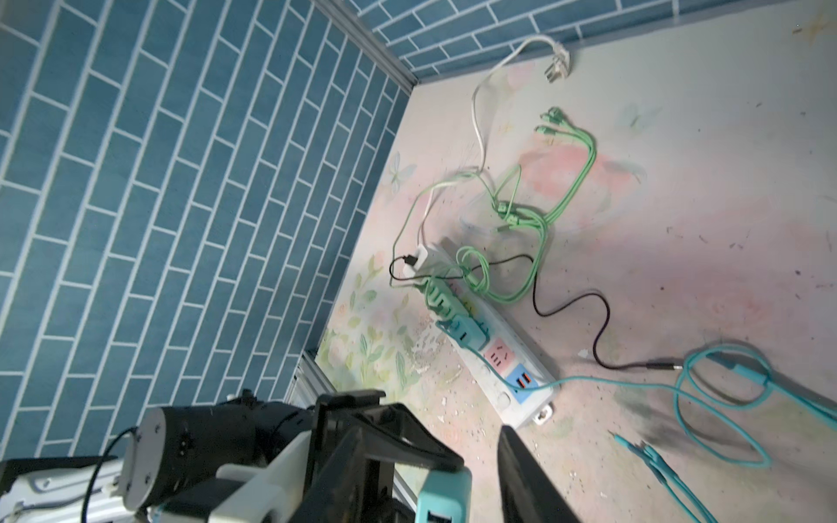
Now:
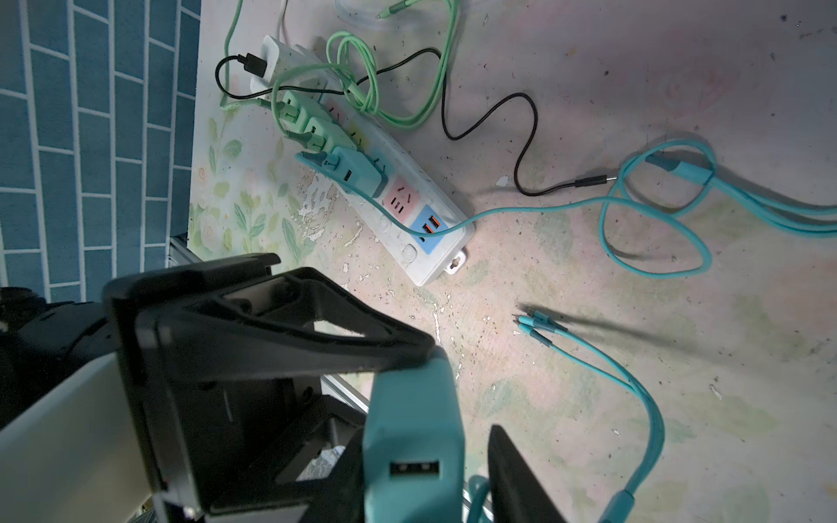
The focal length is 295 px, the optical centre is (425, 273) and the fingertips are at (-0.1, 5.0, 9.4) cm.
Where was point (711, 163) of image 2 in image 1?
[766, 369]
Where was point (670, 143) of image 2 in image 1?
[726, 347]
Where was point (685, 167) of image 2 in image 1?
[741, 369]
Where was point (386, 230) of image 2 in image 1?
[485, 377]
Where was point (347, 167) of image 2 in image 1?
[463, 330]
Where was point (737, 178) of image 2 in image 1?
[795, 385]
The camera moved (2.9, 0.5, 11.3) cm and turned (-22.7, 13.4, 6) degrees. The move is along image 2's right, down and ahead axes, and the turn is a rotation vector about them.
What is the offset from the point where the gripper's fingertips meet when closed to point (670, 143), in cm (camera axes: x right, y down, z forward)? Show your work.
In image 1: (726, 347)
Lens distortion: small
With the camera's turn undone = (726, 347) rotated by (22.7, -13.4, -6) degrees = (610, 202)
Disparity in x = 610 − 670 = -60 px
Pixels from centre = 610 − 425 = 185 px
Depth = (focal length × move right − pixels from centre × move ahead) / disparity = (295 × 2.9 − 185 × 11.3) / (-60) = (855.5 − 2090.5) / (-60) = -1235 / (-60) = 20.6 cm
Right of the camera ≈ 17.1 cm
Down from the camera ≈ -8.5 cm
Offset = (right, down, depth) − fingertips = (17.1, -8.5, 20.6) − (-0.1, 5.0, 9.4) = (17.2, -13.5, 11.2) cm
Between the fingers? no
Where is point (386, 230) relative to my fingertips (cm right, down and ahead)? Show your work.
In image 1: (485, 377)
Lens distortion: small
With the camera's turn undone = (485, 377) rotated by (22.7, -13.4, -6) degrees = (417, 252)
Disparity in x = 417 − 386 = 31 px
Pixels from centre = 417 − 425 = -8 px
Depth = (focal length × move right − pixels from centre × move ahead) / disparity = (295 × 2.9 − (-8) × 11.3) / 31 = (855.5 − (-90.4)) / 31 = 945.9 / 31 = 30.5 cm
Right of the camera ≈ -4.1 cm
Down from the camera ≈ -4.1 cm
Offset = (right, down, depth) − fingertips = (-4.1, -4.1, 30.5) − (-0.1, 5.0, 9.4) = (-4.0, -9.1, 21.1) cm
Between the fingers? no
